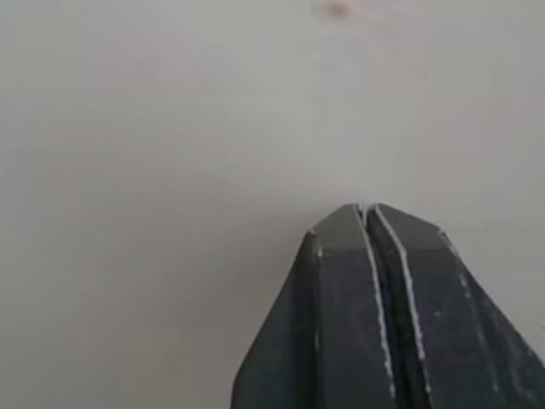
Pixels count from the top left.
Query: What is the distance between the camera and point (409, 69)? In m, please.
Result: 0.116 m.
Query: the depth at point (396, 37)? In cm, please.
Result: 11.9 cm.
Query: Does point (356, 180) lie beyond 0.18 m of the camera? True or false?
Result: False.
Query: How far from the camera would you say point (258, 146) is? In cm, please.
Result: 11.9 cm.
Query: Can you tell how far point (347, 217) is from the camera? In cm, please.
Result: 8.8 cm.
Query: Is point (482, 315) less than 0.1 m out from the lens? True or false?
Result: True.
